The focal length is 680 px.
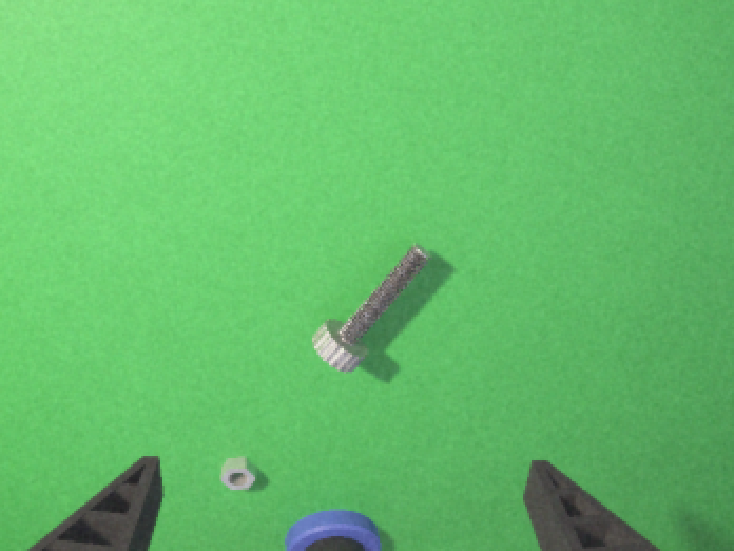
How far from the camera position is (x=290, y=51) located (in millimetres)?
389

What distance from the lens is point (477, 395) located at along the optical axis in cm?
54.8

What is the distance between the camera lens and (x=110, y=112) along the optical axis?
1.277ft

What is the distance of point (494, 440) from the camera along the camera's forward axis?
22.77 inches

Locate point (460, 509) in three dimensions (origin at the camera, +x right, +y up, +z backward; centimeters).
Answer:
(9.3, -22.5, -62.1)

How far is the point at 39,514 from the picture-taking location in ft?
1.826

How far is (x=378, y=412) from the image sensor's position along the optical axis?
1.776 feet

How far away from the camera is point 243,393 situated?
0.512 metres

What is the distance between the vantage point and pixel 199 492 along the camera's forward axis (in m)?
0.563

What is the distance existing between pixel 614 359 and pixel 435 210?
0.226 metres

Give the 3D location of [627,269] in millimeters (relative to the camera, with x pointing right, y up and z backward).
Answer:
(206, 4, -508)

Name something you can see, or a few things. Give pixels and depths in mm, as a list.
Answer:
- bolt (344, 336): 469 mm
- nut (241, 469): 535 mm
